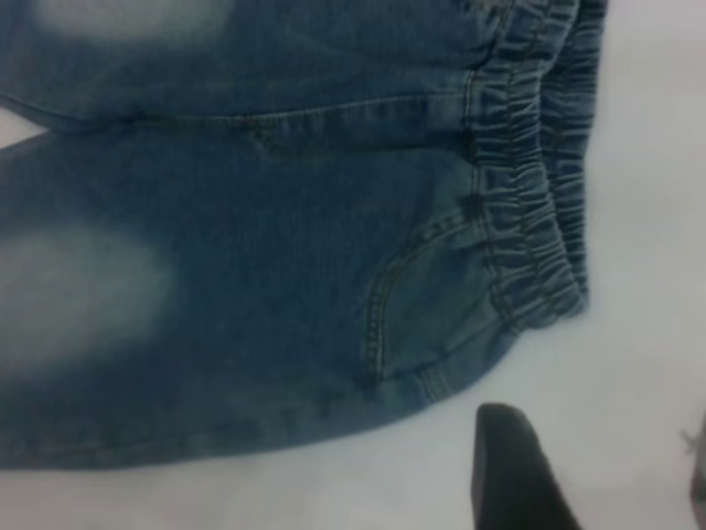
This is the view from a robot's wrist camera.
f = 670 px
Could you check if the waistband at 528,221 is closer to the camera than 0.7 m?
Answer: yes
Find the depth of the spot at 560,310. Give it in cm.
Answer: The spot at 560,310 sits about 37 cm away.
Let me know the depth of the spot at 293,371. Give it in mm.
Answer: The camera is 394 mm from the spot at 293,371.
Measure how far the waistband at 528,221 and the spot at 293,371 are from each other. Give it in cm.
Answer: About 16 cm apart.
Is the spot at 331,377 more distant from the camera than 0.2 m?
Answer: yes
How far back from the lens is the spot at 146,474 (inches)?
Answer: I'd say 16 in.
